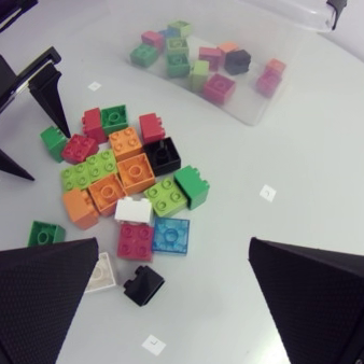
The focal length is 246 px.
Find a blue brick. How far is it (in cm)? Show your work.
Pixel: (170, 236)
Endpoints: (153, 234), (188, 238)
Apparent span = √((188 − 153)² + (238 − 234)²) = 35 px
Physical span ≈ 3.2 cm
Depth = focal length × physical span / apparent span = 246 × 3.2 / 35 = 22.5 cm
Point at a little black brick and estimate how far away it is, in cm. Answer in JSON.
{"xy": [144, 284], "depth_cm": 18.8}
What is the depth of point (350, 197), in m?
0.25
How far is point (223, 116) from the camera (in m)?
0.30
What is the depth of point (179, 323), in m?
0.20
